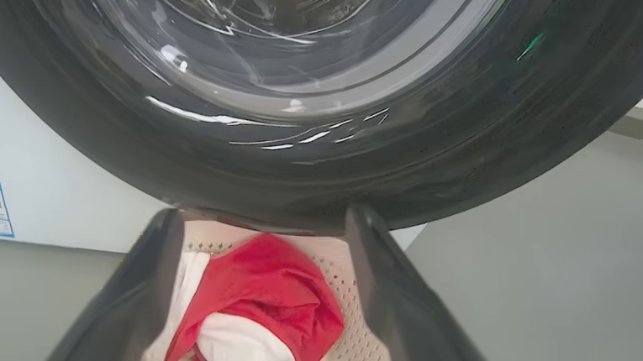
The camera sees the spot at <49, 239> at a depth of 47.5 centimetres.
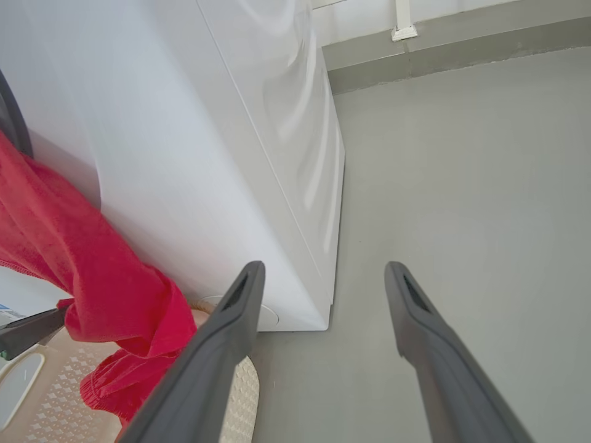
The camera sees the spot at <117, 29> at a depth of 16.9 centimetres.
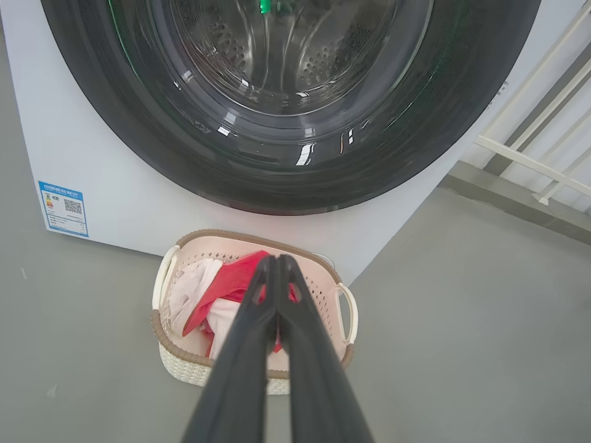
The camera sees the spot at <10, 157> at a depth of 54.9 centimetres.
